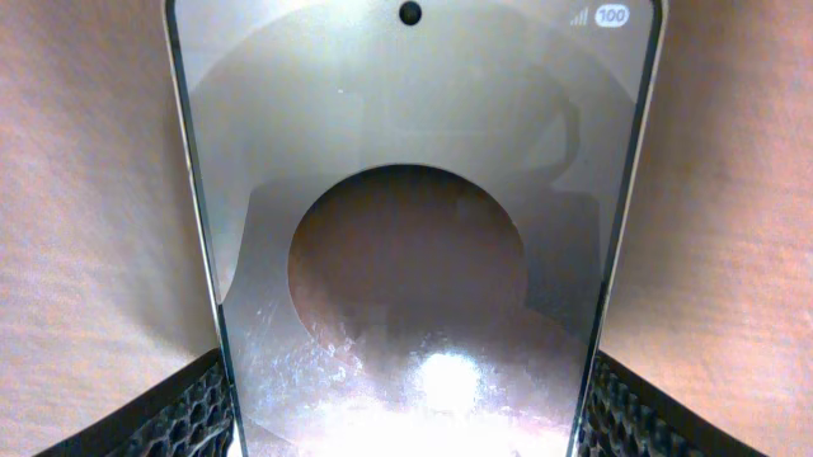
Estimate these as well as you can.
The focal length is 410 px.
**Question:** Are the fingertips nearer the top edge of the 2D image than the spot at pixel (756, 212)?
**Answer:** no

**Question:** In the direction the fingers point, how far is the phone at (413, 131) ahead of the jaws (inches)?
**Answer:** 0.3 in

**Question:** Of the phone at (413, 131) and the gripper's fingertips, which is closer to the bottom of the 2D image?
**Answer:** the gripper's fingertips

